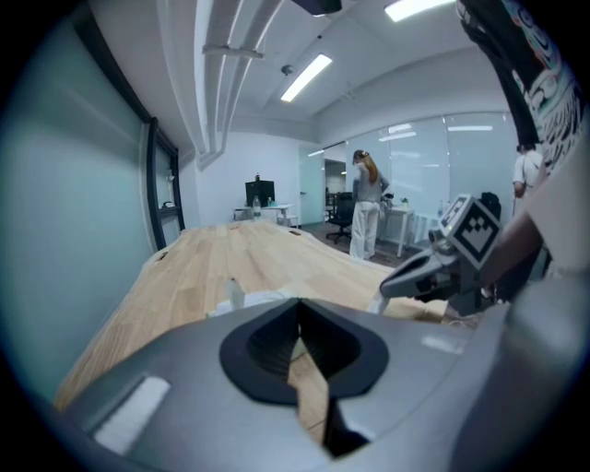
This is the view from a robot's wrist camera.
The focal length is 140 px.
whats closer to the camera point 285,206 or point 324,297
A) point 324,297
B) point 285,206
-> A
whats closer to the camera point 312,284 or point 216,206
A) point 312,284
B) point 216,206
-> A
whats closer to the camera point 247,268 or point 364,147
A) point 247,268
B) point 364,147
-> A
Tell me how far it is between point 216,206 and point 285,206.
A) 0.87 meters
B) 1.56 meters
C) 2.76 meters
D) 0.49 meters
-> B
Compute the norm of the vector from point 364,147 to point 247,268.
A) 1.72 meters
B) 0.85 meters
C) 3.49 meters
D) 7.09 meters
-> C
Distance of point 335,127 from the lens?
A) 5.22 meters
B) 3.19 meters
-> B
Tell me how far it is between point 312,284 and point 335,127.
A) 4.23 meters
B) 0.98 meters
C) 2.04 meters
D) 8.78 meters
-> A
